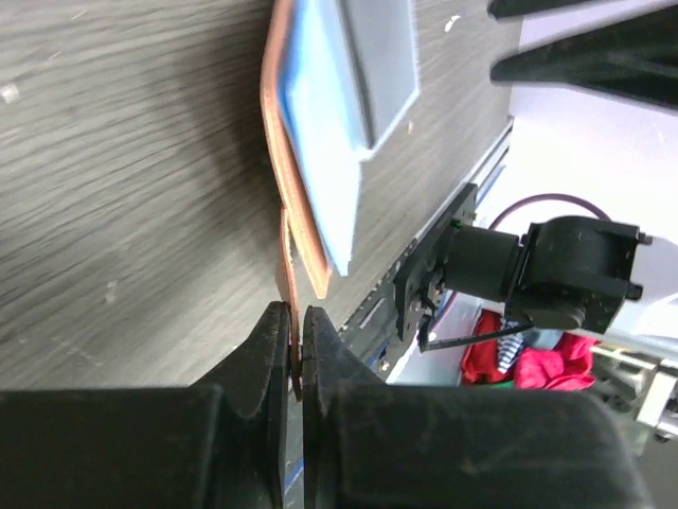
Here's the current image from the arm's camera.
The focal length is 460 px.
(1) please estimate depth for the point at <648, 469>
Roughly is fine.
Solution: around 0.90 metres
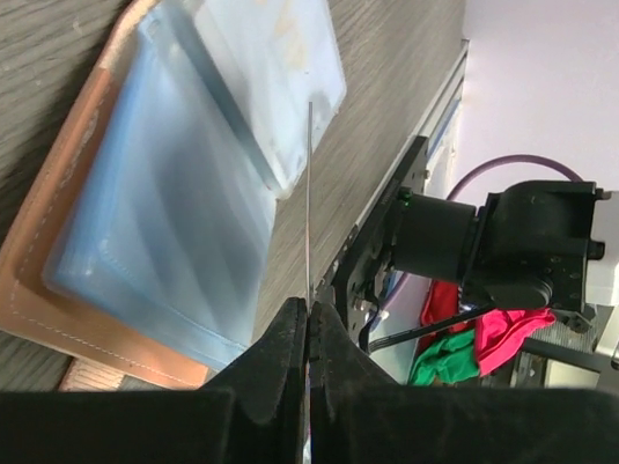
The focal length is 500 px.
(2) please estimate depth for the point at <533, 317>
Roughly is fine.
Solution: around 0.78 metres
